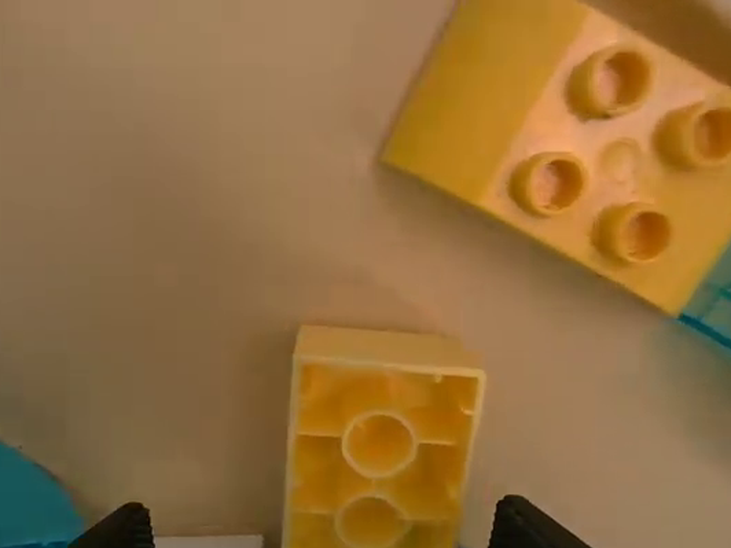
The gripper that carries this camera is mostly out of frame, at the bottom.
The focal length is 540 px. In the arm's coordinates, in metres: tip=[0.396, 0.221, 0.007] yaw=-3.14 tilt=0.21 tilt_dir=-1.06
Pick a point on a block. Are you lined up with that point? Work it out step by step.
Block: at (386, 404)
Where the gripper would land: (327, 508)
Offset right in the picture ≈ 0.010 m
Offset up in the picture ≈ 0.021 m
Picture right, in the arm's axes = (cos(yaw), sin(yaw)) = (cos(-3.14), sin(-3.14)) = (-1.000, -0.002)
Picture up, in the arm's axes = (-sin(yaw), cos(yaw)) = (0.002, -1.000)
Move = offset right × picture right + offset up × picture up = 0.010 × (-1.000, -0.002) + 0.021 × (0.002, -1.000) = (-0.010, -0.021) m
Goal = tip + move = (0.396, 0.221) + (-0.010, -0.021) = (0.386, 0.200) m
Length of the move = √((-0.010)² + (-0.021)²) = 0.023 m
Lined up (within 0.02 m)? 0.023 ≥ 0.02, so no
